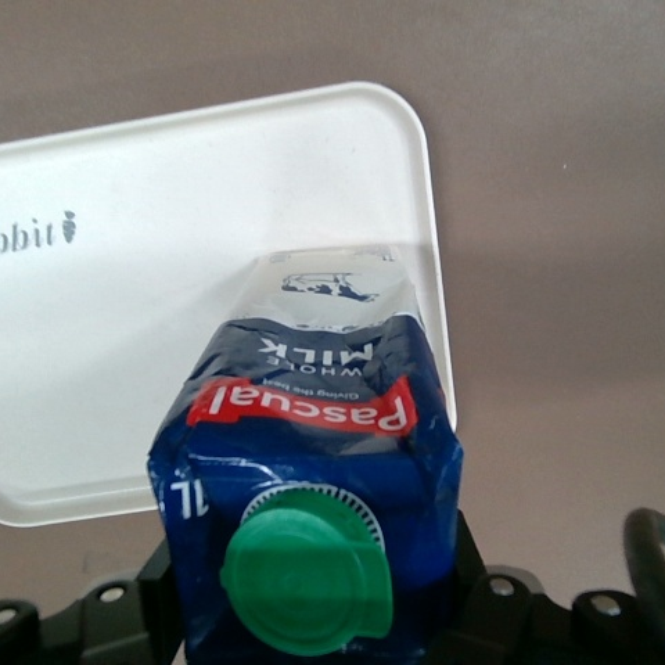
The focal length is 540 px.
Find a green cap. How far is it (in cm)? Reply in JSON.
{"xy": [305, 574], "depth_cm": 10.0}
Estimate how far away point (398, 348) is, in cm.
14.4
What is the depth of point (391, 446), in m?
0.10
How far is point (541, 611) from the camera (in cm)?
10.9
